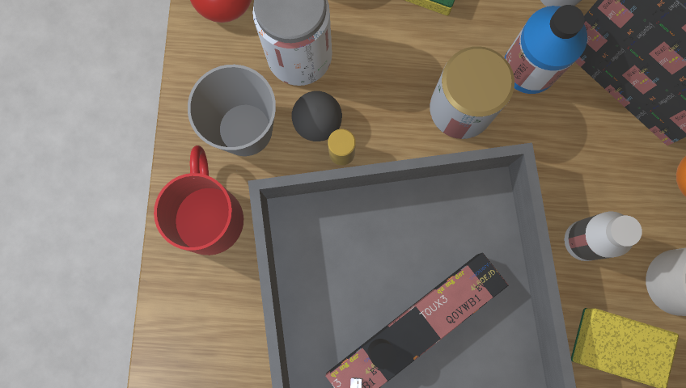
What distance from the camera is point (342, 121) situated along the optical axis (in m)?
0.816

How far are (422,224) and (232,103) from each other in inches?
10.13

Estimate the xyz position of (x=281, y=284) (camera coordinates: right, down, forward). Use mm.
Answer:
(-69, 102, 786)

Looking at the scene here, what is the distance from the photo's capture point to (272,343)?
706 mm

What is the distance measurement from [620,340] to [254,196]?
0.416 metres

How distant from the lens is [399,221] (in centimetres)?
79.6

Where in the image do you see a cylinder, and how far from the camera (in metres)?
(341, 146), 0.754 metres

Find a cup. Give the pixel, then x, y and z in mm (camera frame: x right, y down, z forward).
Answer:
(233, 109), at (-127, -98, 815)

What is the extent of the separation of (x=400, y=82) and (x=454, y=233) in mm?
187

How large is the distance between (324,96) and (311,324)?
25.3 cm

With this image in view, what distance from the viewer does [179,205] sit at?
31.44 inches

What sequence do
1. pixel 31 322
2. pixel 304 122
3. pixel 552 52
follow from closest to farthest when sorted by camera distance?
pixel 552 52 → pixel 304 122 → pixel 31 322

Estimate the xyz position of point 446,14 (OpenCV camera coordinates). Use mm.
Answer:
(123, -212, 828)

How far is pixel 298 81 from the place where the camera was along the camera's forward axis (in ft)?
2.625

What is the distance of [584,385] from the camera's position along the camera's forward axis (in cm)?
77.2

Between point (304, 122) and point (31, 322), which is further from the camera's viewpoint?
point (31, 322)

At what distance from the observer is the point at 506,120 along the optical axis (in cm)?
81.6

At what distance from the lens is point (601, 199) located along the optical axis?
80.2 centimetres
